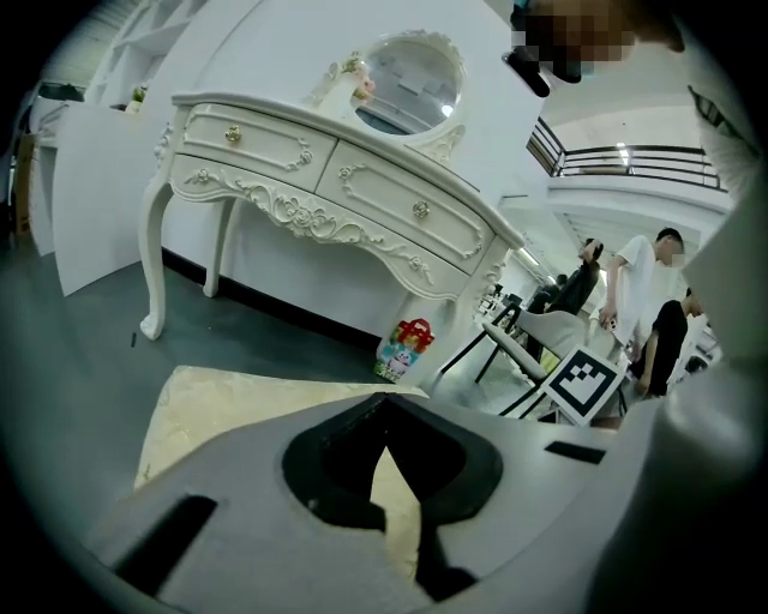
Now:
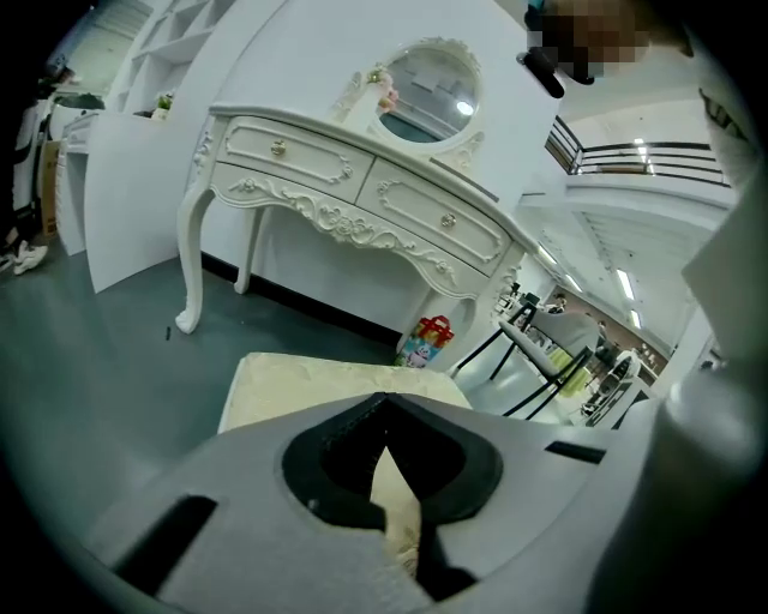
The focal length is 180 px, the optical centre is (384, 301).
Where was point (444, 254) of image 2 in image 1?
[418, 249]
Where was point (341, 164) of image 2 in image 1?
[299, 149]
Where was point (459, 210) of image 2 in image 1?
[433, 198]
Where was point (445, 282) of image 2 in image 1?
[420, 281]
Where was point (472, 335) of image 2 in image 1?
[454, 338]
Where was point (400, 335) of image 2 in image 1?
[379, 339]
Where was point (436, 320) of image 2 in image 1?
[415, 324]
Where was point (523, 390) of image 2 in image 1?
[511, 394]
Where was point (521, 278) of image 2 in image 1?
[504, 279]
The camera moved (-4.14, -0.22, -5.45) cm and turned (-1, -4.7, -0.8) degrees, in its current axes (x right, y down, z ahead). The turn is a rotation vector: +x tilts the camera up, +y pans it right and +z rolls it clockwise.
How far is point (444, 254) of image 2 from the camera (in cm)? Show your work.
Same point in image 1: (418, 249)
Lens distortion: small
Corrected for the turn = (418, 249) rotated by (1, 4.7, 0.8) degrees = (435, 245)
Shift in x = 435 - 444 = -9 px, too small to triangulate
Depth ≈ 40.1 cm
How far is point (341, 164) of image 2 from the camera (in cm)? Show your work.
Same point in image 1: (299, 149)
Lens distortion: too large to triangulate
Depth ≈ 32.5 cm
